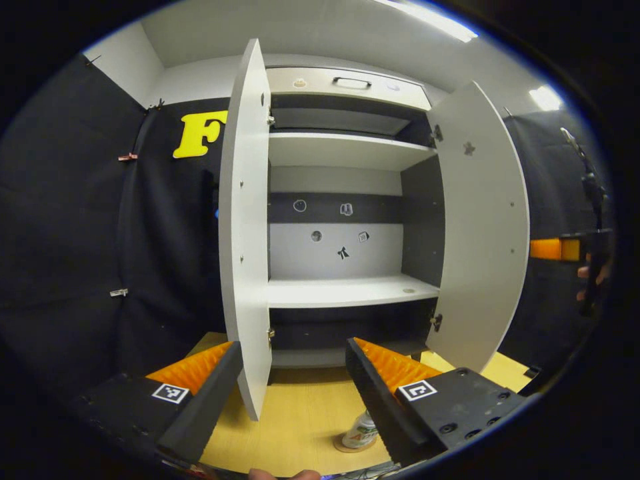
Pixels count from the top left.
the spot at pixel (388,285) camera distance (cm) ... 62.0
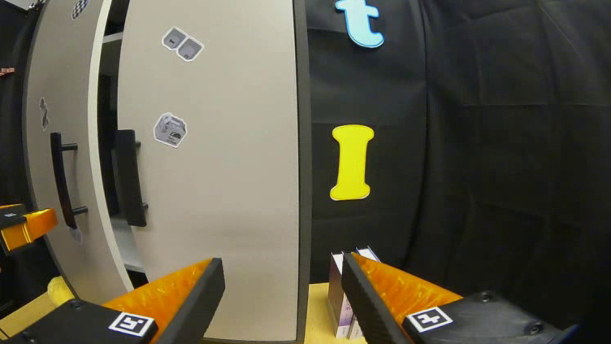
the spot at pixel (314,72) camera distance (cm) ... 89.4
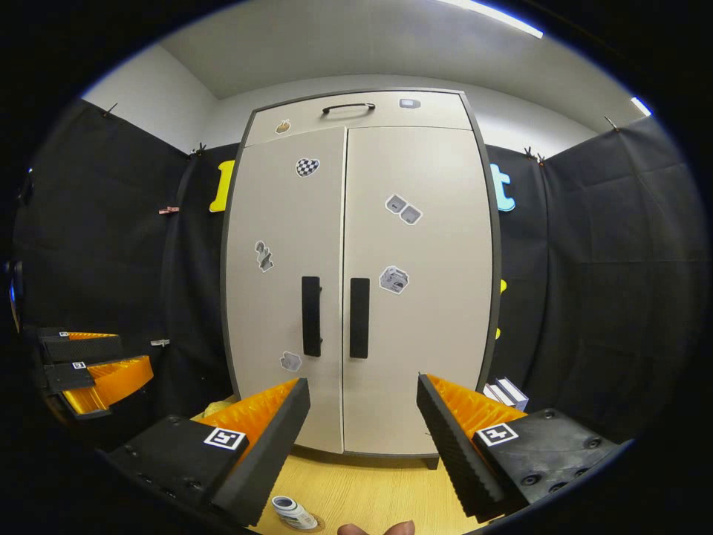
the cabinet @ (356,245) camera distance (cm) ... 38.8
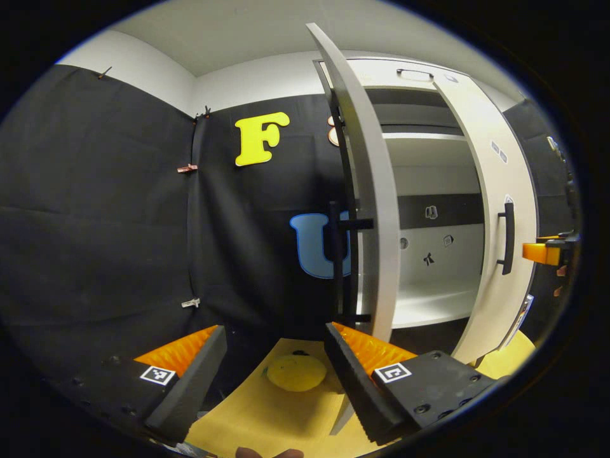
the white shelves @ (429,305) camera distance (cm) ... 41.8
